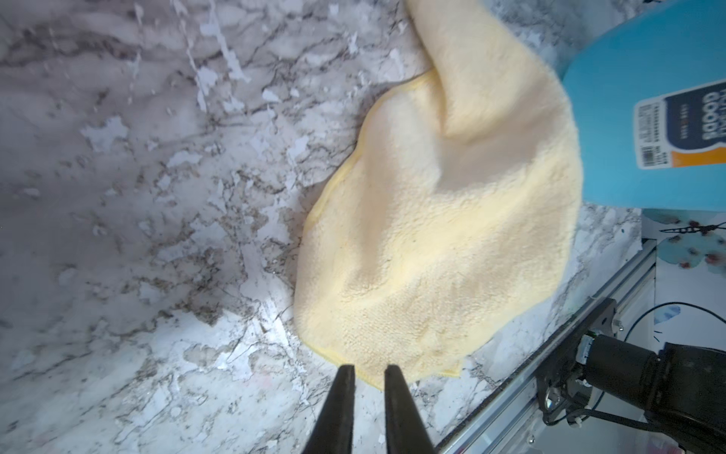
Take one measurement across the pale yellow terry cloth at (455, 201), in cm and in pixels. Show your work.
Actual span ≈ 22.2 cm
Edges: (371, 383), (527, 48)
Span in the image = sqrt((527 - 371)^2 + (383 - 48)^2) = 370 px
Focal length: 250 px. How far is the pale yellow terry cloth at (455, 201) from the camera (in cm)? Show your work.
Depth = focal length * actual span / span in the image = 250 * 22.2 / 370 = 15.0 cm
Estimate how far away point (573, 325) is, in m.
0.320
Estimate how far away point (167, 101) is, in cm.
12.0
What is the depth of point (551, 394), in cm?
29.3
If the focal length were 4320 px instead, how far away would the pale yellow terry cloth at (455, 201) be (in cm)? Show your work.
Depth = focal length * actual span / span in the image = 4320 * 22.2 / 370 = 259.2 cm
